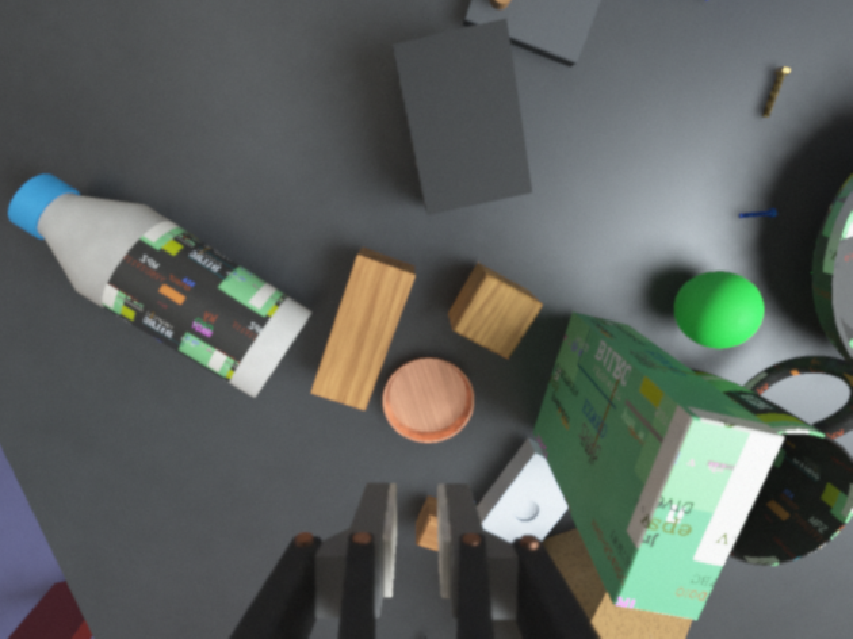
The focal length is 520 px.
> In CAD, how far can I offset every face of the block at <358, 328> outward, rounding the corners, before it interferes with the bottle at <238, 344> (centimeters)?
1.4 cm
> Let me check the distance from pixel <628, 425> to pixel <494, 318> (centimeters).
8.5 cm
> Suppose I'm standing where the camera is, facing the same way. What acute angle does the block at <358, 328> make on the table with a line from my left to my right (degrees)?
70 deg
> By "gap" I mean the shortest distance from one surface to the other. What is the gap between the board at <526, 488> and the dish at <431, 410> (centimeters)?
4.3 cm
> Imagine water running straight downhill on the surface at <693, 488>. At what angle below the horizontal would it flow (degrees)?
0 deg
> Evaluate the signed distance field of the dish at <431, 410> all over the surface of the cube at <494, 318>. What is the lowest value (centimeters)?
2.4 cm
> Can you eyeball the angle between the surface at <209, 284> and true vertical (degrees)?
46 deg
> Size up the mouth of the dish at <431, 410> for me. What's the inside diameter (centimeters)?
5.2 cm
